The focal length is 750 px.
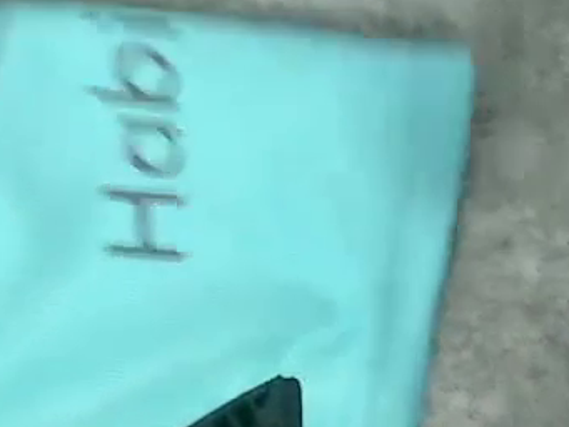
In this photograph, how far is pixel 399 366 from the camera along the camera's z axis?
18.7 centimetres

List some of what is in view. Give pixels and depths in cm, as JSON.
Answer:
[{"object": "teal shirt", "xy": [55, 297], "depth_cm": 19.1}]

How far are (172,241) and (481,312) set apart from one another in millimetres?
78

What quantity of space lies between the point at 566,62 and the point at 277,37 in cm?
6.5

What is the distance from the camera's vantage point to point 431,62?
6.70 inches

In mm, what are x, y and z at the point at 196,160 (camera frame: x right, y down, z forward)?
(-20, -12, 180)

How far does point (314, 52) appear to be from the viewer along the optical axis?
0.172 metres

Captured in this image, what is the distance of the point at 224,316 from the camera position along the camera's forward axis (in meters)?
0.188

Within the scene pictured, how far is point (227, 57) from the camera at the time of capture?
0.174 metres

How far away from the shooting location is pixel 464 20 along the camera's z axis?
0.550 feet

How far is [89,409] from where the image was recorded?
0.647 feet

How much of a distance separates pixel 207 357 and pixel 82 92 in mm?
70

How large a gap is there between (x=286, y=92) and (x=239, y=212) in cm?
3.0

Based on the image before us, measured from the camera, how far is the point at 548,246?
0.580 feet

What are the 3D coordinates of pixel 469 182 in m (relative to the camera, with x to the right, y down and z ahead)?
(0.044, -0.007, 0.175)
